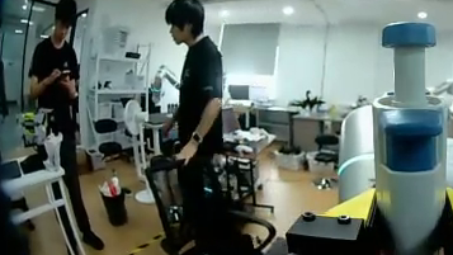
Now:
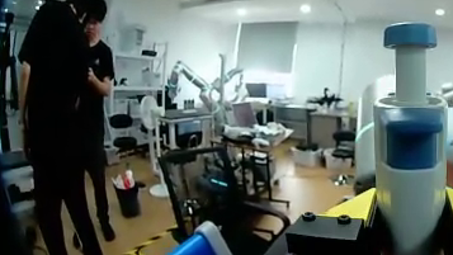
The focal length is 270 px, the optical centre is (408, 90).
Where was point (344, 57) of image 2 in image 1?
[326, 60]
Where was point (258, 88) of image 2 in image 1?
[240, 90]
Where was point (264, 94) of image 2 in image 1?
[246, 96]
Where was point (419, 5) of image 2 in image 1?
[401, 8]
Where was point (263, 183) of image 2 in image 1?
[247, 188]
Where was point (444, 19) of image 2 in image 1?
[427, 22]
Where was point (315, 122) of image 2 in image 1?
[297, 125]
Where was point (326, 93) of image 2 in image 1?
[308, 96]
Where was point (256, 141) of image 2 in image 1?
[240, 148]
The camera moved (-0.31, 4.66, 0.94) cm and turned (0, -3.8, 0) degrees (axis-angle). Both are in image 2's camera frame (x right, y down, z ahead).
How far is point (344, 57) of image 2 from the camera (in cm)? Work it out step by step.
Match in image 1: (326, 60)
Lens distortion: small
With the camera's turn undone = (326, 60) rotated by (0, 3.8, 0) degrees = (345, 61)
Parallax in y = 61 − 57 = 4 px, too small to triangulate
Depth by eye ≈ 513.3 cm
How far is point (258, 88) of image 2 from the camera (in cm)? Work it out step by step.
Match in image 1: (240, 90)
Lens distortion: too large to triangulate
Depth by eye ≈ 505.5 cm
